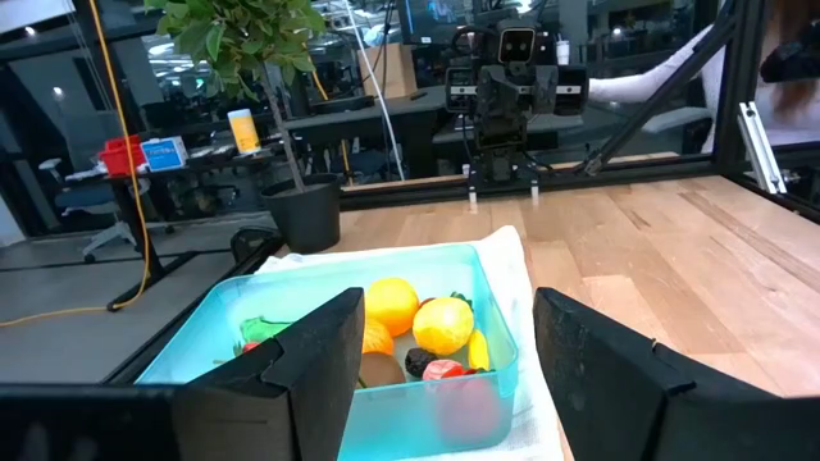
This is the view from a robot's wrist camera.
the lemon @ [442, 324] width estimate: 4.5 centimeters
